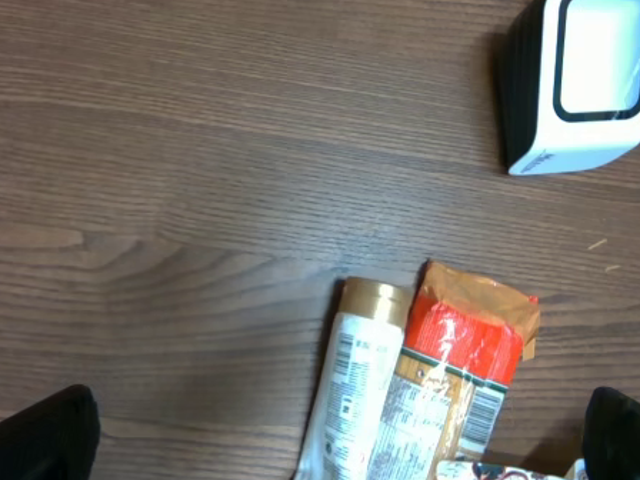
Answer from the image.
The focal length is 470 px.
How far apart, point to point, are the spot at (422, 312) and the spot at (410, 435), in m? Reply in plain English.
The distance separating the spot at (422, 312) and the spot at (410, 435) is roughly 0.082 metres.

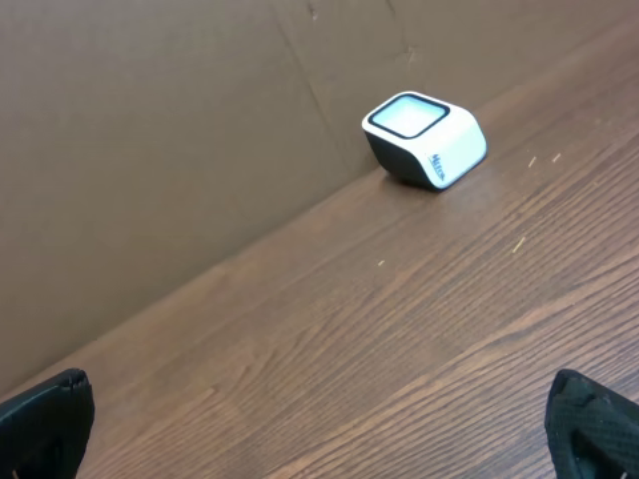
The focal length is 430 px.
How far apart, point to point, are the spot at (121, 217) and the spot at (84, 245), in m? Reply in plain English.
The distance separating the spot at (121, 217) and the spot at (84, 245) is roughly 0.066 metres.

